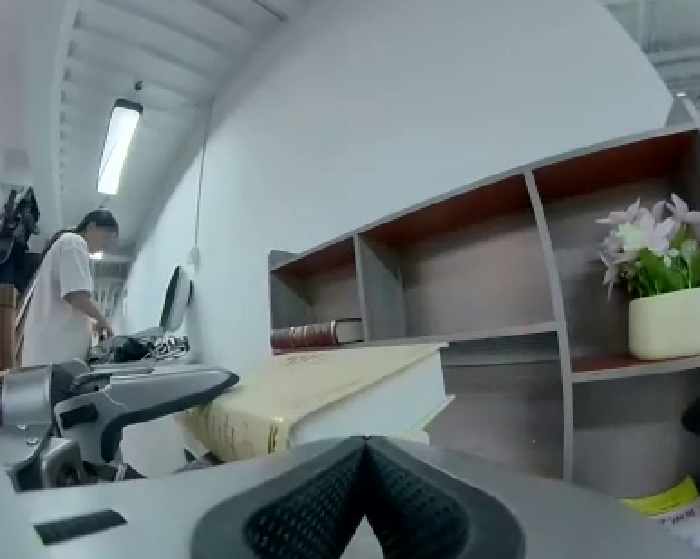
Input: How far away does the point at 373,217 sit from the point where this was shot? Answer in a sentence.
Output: The range from the camera to the point at 373,217 is 26.7 inches.
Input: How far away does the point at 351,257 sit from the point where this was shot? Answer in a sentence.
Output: The range from the camera to the point at 351,257 is 25.5 inches.
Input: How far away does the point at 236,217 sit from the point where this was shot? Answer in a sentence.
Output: The range from the camera to the point at 236,217 is 47.8 inches.
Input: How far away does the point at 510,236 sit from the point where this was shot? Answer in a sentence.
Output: The range from the camera to the point at 510,236 is 17.6 inches.
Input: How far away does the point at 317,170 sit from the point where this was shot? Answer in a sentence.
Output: The range from the camera to the point at 317,170 is 33.6 inches.
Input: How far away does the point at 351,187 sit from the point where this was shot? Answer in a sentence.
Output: The range from the camera to the point at 351,187 is 29.3 inches.
